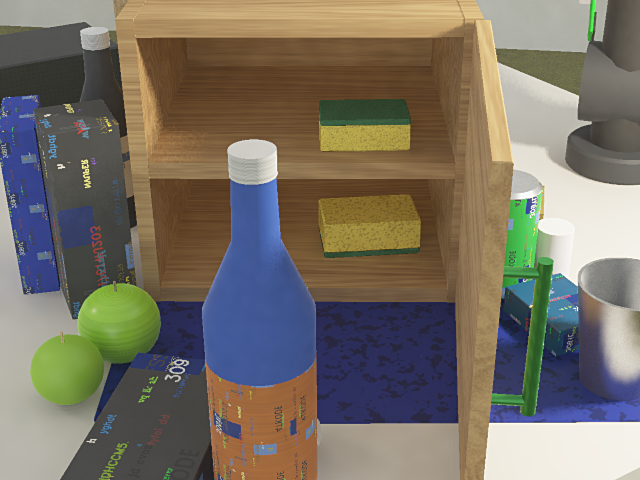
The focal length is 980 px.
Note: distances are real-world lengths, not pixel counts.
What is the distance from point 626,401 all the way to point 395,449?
0.216 meters

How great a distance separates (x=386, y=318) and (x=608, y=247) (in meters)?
0.297

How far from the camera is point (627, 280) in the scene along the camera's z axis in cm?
88.5

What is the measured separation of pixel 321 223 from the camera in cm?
107.1

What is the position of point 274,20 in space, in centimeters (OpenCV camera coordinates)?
(-4.0, -19.5, 87.1)

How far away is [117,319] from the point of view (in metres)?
0.878

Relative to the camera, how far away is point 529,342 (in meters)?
0.687

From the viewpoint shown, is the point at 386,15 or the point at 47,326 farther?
the point at 47,326

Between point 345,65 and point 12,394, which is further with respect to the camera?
point 345,65

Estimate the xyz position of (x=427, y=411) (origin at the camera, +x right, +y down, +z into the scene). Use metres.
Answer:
(0.093, 0.149, 0.853)

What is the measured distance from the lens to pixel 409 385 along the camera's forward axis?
885 mm

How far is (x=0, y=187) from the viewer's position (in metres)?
1.259

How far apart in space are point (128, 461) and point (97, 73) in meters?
0.510

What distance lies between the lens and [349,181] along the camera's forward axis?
122.7cm

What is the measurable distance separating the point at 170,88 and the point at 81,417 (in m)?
0.387

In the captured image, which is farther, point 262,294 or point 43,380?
point 43,380

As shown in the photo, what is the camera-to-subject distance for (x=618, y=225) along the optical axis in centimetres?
115.6
